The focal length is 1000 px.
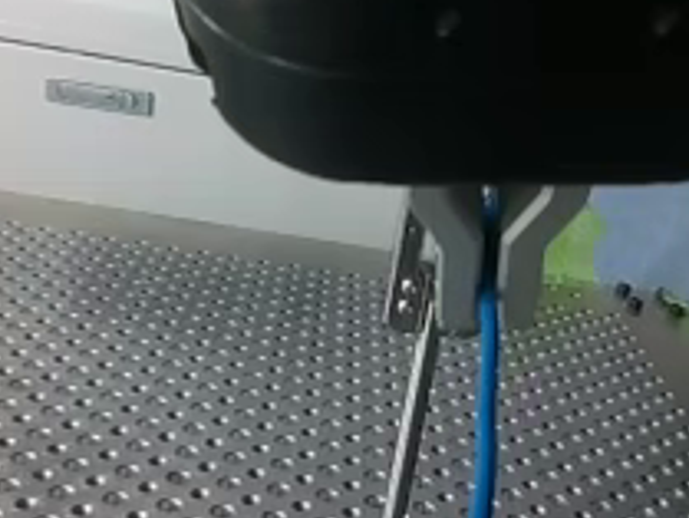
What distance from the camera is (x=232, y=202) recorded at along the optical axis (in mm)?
1192

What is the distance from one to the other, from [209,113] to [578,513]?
825mm

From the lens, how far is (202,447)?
0.43 m

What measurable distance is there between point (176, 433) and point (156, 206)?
0.78 metres

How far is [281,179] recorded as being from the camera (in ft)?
3.88

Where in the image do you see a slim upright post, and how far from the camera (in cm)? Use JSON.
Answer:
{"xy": [407, 473], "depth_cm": 33.3}

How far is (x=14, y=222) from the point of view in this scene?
65.7 cm

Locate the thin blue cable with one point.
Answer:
[486, 404]

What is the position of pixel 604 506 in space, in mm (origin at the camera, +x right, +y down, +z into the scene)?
(114, 108, 431)

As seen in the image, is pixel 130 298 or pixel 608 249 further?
pixel 608 249

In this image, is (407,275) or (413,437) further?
(413,437)

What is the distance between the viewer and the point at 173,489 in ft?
1.29

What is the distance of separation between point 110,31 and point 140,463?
894 mm

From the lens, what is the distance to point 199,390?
47.6 centimetres

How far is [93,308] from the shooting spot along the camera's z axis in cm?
54.8

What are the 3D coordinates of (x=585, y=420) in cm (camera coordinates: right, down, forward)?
(12.4, 8.3, 50.9)

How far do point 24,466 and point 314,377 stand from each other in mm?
160

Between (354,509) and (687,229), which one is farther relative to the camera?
(687,229)

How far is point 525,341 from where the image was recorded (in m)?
0.60
